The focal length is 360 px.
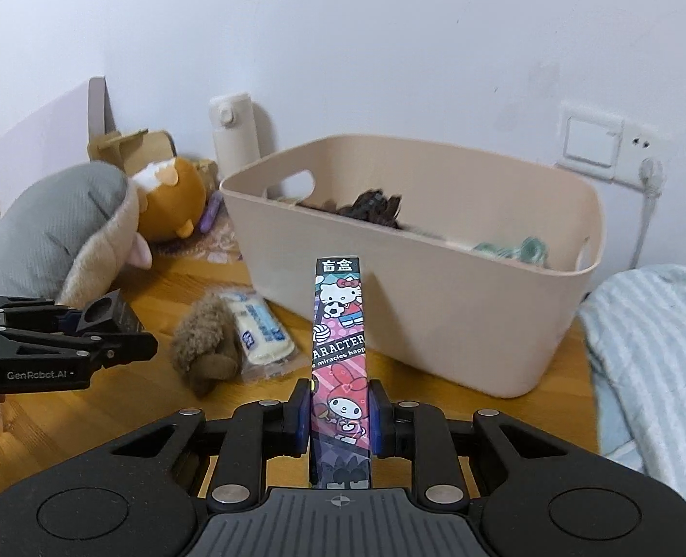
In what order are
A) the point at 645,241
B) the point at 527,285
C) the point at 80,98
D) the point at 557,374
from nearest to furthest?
the point at 527,285, the point at 557,374, the point at 645,241, the point at 80,98

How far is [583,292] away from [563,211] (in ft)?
0.516

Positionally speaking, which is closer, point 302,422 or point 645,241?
point 302,422

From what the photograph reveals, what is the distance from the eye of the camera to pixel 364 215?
30.3 cm

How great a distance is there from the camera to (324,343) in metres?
0.138

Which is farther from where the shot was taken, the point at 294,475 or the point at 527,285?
the point at 294,475

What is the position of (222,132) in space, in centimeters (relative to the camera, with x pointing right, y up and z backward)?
(-16.8, 20.7, -46.0)

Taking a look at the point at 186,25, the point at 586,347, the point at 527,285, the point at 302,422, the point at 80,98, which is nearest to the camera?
the point at 302,422

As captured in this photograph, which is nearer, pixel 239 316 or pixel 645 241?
pixel 239 316

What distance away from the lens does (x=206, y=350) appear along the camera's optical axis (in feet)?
0.832

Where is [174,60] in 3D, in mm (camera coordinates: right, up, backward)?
(-278, 371, -479)

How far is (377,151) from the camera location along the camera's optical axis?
38.4cm

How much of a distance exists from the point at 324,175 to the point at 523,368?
0.297 metres

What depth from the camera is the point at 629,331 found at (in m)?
0.261

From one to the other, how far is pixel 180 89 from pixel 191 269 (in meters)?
0.341

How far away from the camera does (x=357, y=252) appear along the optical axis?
0.213 metres

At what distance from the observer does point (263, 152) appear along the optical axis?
1.762 feet

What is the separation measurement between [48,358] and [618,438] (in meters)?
0.399

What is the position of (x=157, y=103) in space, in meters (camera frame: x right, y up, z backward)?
(-0.330, 0.322, -0.534)

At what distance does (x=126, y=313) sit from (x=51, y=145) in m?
0.718

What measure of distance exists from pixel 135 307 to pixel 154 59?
17.70 inches

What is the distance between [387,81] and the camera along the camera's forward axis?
418mm

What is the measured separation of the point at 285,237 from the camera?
9.72 inches
